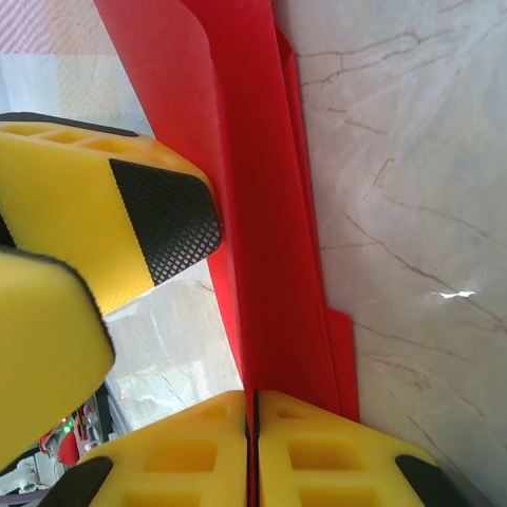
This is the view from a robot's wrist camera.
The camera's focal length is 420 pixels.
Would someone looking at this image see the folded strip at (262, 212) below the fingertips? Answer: No.
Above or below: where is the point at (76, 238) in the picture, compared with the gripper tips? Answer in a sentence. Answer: In the picture, the point at (76, 238) is above the gripper tips.
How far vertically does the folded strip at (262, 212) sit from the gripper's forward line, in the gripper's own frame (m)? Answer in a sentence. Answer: To bring the jaws onto the folded strip at (262, 212) vertically in the wrist view, the gripper should travel 0.045 m up.
